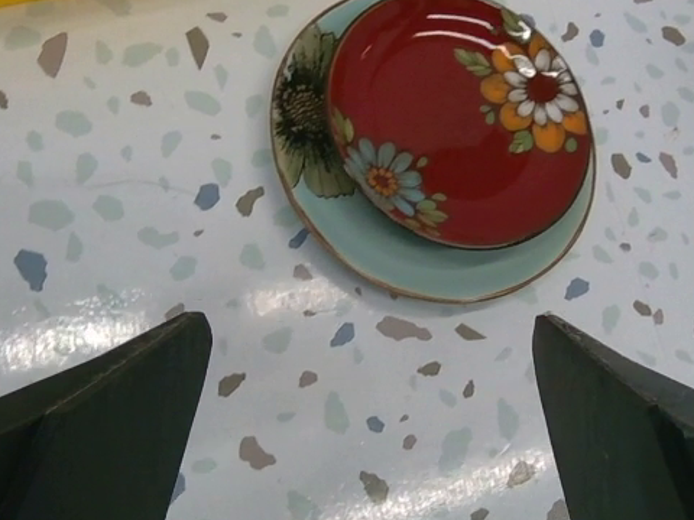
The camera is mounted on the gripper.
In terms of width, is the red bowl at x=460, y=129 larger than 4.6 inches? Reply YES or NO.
YES.
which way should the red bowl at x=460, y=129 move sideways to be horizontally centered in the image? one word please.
Left.
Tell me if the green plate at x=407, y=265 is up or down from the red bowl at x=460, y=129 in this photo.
Down.
